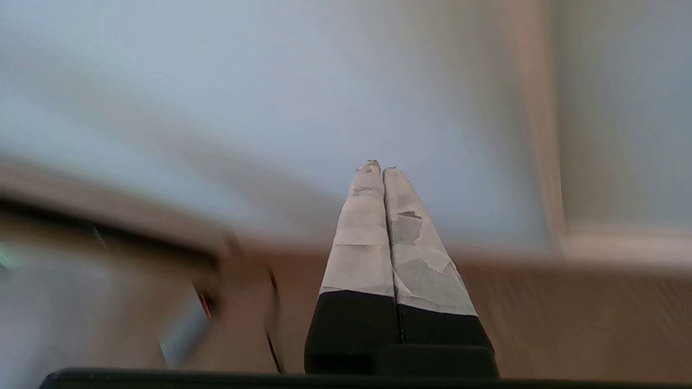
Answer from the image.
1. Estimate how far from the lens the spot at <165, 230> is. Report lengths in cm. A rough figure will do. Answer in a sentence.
I'd say 96 cm.
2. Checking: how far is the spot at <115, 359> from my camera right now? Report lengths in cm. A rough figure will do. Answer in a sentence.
It's roughly 129 cm from the lens.
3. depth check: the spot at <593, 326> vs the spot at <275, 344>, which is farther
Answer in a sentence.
The more distant is the spot at <275, 344>.
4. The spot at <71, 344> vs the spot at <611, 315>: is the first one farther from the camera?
Yes.
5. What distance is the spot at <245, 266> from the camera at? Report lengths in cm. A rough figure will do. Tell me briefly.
Estimated at 114 cm.
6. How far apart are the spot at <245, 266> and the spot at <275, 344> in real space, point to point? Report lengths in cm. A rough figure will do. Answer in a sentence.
The distance is about 28 cm.
